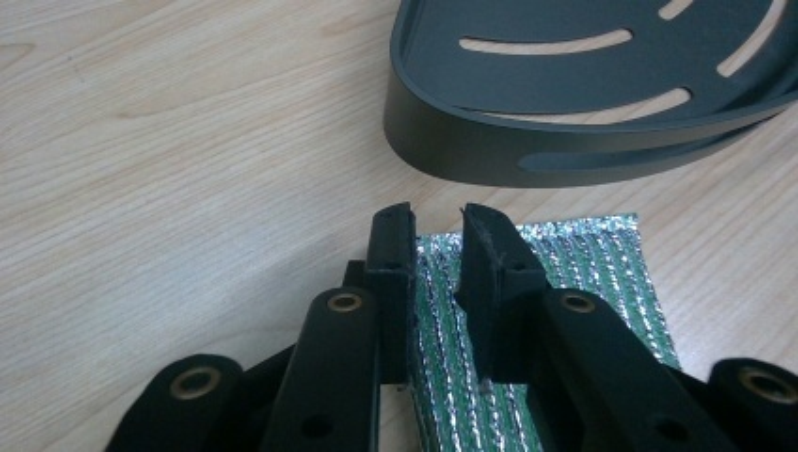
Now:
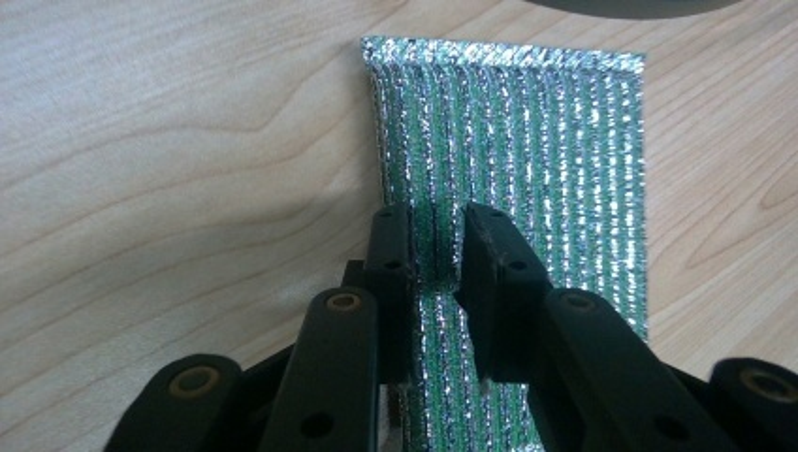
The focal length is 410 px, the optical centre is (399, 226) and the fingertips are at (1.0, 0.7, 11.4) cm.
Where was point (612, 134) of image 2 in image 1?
[618, 289]
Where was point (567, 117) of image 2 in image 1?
[567, 279]
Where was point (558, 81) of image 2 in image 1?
[551, 250]
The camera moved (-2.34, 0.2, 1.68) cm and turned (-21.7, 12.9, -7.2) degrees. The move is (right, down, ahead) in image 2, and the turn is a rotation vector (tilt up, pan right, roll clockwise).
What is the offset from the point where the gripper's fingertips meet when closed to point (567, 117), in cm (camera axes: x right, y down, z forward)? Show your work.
Same point in image 1: (567, 279)
Lens distortion: small
With the camera's turn undone = (567, 279) rotated by (21.7, -12.9, 7.2) degrees = (470, 137)
Disparity in x = 470 - 567 = -97 px
Pixels from centre = 470 - 399 = 71 px
Depth = (focal length × move right - pixels from centre × move ahead) / disparity = (410 × (-2.34) - 71 × 1.68) / (-97) = (-959.4 - 119.28) / (-97) = -1078.68 / (-97) = 11.1 cm
Right of the camera = (x - centre x) × depth / focal length = (567 - 399) × 11.1 / 410 = 4.5 cm
Down from the camera = (y - centre y) × depth / focal length = (117 - 226) × 11.1 / 410 = -3.0 cm
Offset = (right, down, depth) - fingertips = (4.5, -3.0, 11.1) - (1.0, 0.7, 11.4) = (3.5, -3.7, -0.3) cm
Between the fingers? no
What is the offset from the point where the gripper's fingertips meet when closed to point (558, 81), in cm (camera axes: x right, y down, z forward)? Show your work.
Same point in image 1: (551, 250)
Lens distortion: small
With the camera's turn undone = (551, 250) rotated by (21.7, -12.9, 7.2) degrees = (462, 106)
Disparity in x = 462 - 558 = -96 px
Pixels from centre = 462 - 399 = 63 px
Depth = (focal length × move right - pixels from centre × move ahead) / disparity = (410 × (-2.34) - 63 × 1.68) / (-96) = (-959.4 - 105.84) / (-96) = -1065.24 / (-96) = 11.1 cm
Right of the camera = (x - centre x) × depth / focal length = (558 - 399) × 11.1 / 410 = 4.3 cm
Down from the camera = (y - centre y) × depth / focal length = (81 - 226) × 11.1 / 410 = -3.9 cm
Offset = (right, down, depth) - fingertips = (4.3, -3.9, 11.1) - (1.0, 0.7, 11.4) = (3.3, -4.6, -0.3) cm
Between the fingers? no
